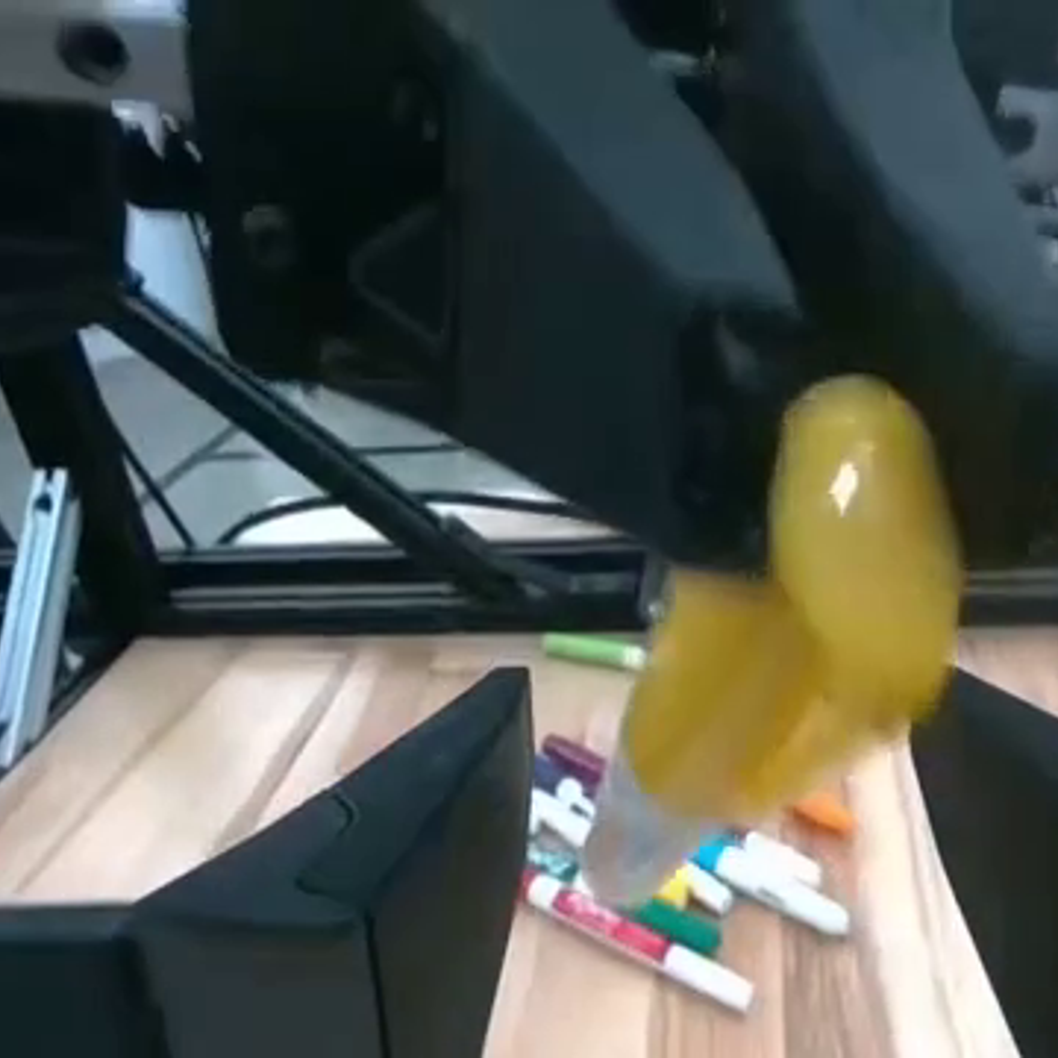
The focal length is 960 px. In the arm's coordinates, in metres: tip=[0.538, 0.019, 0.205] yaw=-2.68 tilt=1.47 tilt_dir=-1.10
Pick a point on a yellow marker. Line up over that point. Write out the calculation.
Yellow marker: at (844, 574)
Spot straight below the gripper: below the image
Error right in the image ≈ 0.002 m
Error up in the image ≈ -0.048 m, ignoring height (the point only appears above the landing spot because of the viewpoint)
Image right, in the arm's axes = (cos(yaw), sin(yaw)) = (cos(-2.68), sin(-2.68)) = (-0.895, -0.445)
Image up, in the arm's axes = (-sin(yaw), cos(yaw)) = (0.445, -0.895)
Move = error right · image right + error up · image up = 0.002 · (-0.895, -0.445) + (-0.048) · (0.445, -0.895) = (-0.023, 0.042) m
Target = tip + move = (0.538, 0.019) + (-0.023, 0.042) = (0.515, 0.061) m
Distance to move = √((-0.023)² + 0.042²) = 0.048 m
Already lined up (within 0.02 m)? 0.048 ≥ 0.02, so no
